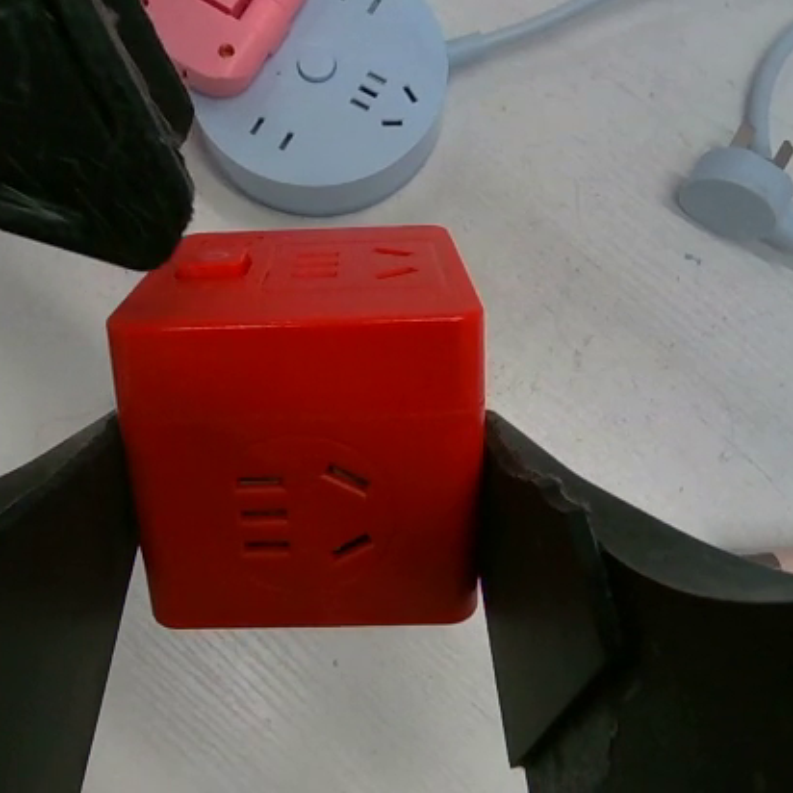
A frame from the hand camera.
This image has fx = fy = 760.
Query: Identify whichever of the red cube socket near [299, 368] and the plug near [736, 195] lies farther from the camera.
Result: the plug
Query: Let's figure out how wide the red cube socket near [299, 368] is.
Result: roughly 56 mm
